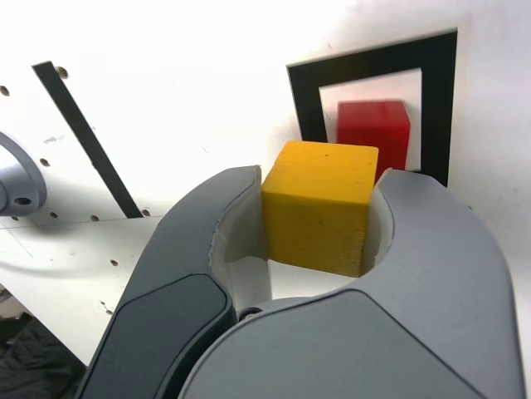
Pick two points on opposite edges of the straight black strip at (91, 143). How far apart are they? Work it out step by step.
True size ≈ 14.9 cm
Edge pixels: (41, 63), (137, 217)
Size in pixels = √((137 − 41)² + (217 − 63)²) = 181 px
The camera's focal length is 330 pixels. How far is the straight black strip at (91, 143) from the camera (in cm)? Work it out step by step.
Depth = focal length × true size / size in pixels = 330 × 14.9 / 181 = 27.2 cm
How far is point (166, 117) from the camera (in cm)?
24.7
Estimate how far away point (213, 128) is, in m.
0.245
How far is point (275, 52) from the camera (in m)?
0.204
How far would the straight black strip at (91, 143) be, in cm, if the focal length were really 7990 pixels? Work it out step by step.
Depth = focal length × true size / size in pixels = 7990 × 14.9 / 181 = 657.7 cm
